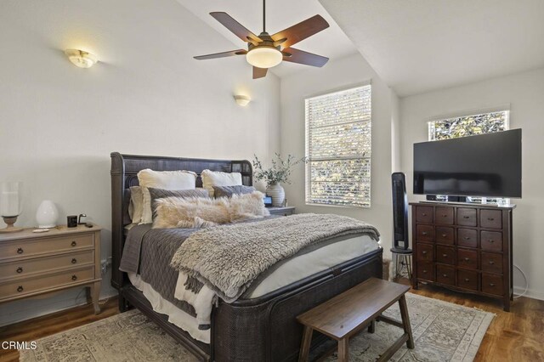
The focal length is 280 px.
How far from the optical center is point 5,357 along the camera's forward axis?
2057 millimetres

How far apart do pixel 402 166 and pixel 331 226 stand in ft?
7.40

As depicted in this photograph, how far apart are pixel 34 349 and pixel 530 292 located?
4.67 m

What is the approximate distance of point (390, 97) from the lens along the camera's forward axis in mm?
3812

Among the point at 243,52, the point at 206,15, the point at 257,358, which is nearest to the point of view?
the point at 257,358

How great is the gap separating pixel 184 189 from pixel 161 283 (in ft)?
4.27

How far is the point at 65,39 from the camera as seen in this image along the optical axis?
285cm

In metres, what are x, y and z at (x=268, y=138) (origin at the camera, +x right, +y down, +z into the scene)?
(-0.07, -0.74, 4.96)

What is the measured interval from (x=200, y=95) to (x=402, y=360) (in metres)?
3.71

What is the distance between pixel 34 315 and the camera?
8.73 ft

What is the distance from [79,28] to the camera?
2926 mm

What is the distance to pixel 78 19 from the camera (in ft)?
9.57

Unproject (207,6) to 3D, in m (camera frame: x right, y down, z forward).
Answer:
(-0.84, -2.29, 3.71)

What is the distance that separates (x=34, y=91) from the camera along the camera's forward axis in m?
2.68

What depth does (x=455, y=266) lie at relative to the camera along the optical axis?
3.09 metres

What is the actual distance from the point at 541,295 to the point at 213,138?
430cm

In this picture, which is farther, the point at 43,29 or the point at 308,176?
the point at 308,176

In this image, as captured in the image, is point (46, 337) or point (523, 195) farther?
point (523, 195)

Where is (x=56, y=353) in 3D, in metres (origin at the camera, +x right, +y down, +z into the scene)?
(-1.58, 1.27, 2.08)

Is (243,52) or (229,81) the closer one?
(243,52)

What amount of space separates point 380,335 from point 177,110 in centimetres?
337

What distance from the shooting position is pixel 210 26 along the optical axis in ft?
13.4

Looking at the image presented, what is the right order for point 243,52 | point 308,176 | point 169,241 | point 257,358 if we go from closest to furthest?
1. point 257,358
2. point 169,241
3. point 243,52
4. point 308,176
